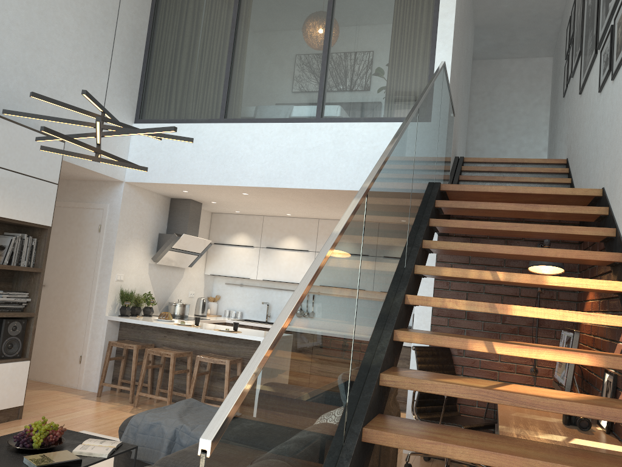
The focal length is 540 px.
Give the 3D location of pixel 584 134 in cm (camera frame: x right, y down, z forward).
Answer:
(243, -88, 478)

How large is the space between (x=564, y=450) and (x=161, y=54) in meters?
5.96

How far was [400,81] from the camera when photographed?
5.42m

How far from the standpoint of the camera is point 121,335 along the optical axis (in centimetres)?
626

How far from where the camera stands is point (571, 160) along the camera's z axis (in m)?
5.54

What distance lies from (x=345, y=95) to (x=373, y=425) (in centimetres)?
412

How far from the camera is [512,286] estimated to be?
479 cm

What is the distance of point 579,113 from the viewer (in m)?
5.23

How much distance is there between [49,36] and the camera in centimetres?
513

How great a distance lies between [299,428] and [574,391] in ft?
12.4

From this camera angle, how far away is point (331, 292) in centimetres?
168

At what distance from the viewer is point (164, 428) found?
3.46 meters

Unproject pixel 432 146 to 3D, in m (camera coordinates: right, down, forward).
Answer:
(0.85, -0.61, 3.80)

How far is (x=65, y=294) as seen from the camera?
20.7ft

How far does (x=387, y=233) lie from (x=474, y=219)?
109 inches

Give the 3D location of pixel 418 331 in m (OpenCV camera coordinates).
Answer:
(0.52, 0.47, 2.60)

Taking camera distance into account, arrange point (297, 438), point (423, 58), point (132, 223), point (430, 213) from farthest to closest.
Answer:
point (132, 223), point (423, 58), point (430, 213), point (297, 438)

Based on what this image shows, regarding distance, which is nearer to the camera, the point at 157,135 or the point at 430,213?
the point at 157,135

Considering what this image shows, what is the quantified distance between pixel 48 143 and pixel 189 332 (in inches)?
96.7

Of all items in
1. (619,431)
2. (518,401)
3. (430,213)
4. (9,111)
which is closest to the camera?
(518,401)

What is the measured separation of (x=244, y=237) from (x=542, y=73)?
5.59 meters
